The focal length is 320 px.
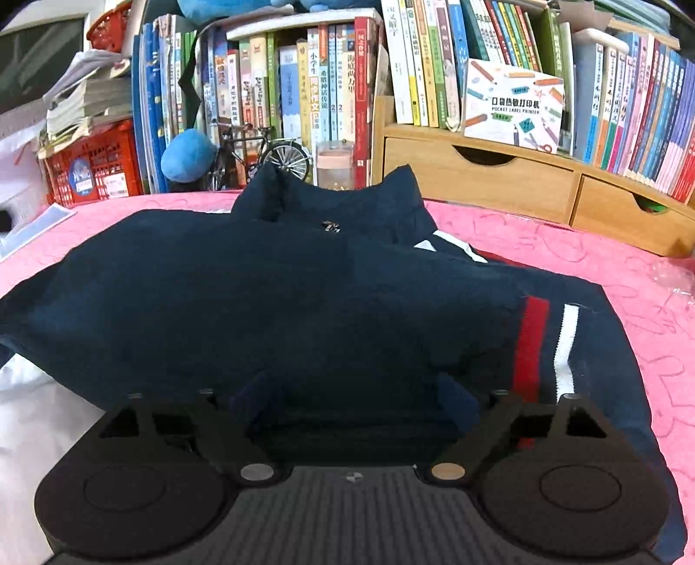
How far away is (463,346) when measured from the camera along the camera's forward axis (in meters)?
0.135

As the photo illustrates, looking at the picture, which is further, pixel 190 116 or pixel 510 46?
pixel 190 116

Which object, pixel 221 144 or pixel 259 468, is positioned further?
pixel 221 144

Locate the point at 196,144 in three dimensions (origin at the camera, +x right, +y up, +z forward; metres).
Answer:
(-0.200, 0.200, 0.346)

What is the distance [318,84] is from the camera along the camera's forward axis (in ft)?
1.088

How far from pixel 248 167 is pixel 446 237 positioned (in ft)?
0.981

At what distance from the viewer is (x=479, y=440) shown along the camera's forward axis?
65 millimetres

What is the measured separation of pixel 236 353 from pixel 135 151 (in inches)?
17.24

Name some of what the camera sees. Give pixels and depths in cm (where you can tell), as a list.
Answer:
- garment (260, 304)
- red plastic crate (91, 169): 39.1 cm
- ribbed cuff (547, 343)
- little model bicycle (260, 151): 38.5 cm

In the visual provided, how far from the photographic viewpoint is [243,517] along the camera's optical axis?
4.2 cm

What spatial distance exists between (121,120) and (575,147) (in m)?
0.611

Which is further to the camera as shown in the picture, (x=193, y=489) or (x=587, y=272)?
(x=587, y=272)

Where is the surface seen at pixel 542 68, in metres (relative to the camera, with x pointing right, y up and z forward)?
(0.234, 0.292, 0.276)

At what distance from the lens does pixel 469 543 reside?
3.7cm

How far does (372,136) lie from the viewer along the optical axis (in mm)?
333

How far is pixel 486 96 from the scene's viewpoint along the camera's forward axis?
0.888 ft

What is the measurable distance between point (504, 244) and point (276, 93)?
1.086 ft

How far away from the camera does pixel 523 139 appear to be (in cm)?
28.5
